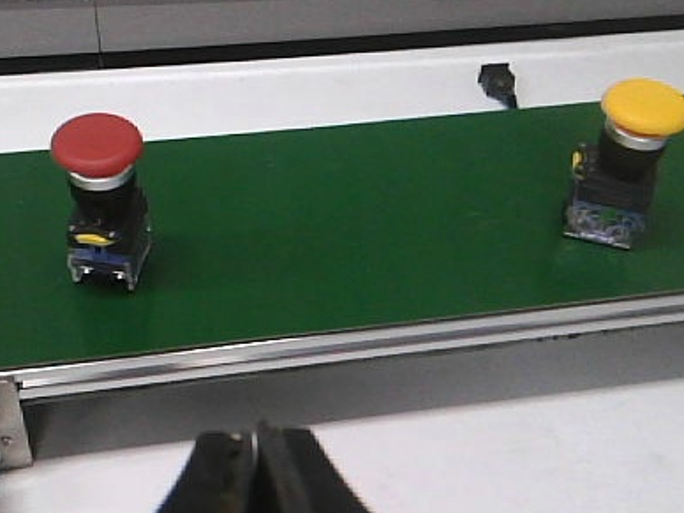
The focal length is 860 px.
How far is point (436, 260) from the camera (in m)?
0.414
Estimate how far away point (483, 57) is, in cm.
66.3
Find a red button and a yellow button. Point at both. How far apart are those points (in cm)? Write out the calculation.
Red button: pixel (94, 143), depth ≈ 34.8 cm
Yellow button: pixel (642, 106), depth ≈ 37.7 cm
Gap in the image plane ≈ 23.4 cm
Depth gap = 37.7 - 34.8 = 2.9 cm
Straight-line distance = sqrt(gap in the image plane^2 + depth gap^2) = sqrt(23.4^2 + 2.9^2) = 23.6 cm
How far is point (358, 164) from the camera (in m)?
0.463
